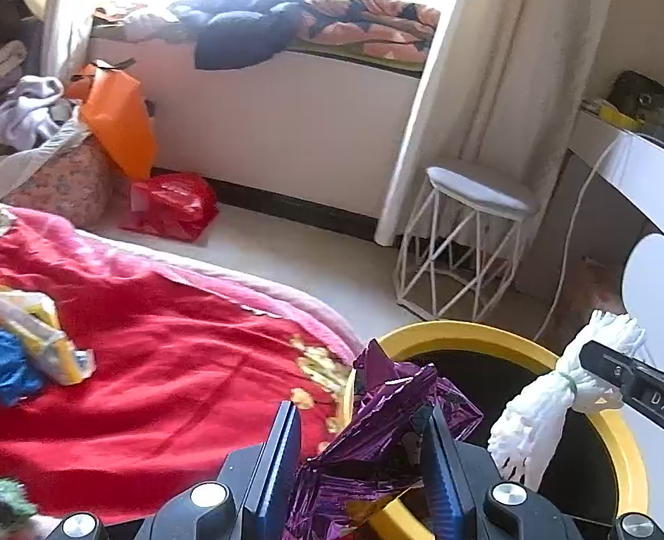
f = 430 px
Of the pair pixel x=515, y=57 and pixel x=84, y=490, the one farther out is pixel x=515, y=57.
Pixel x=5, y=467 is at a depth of 20 cm.
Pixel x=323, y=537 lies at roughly 11 cm from the camera.
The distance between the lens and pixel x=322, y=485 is 10 cm.
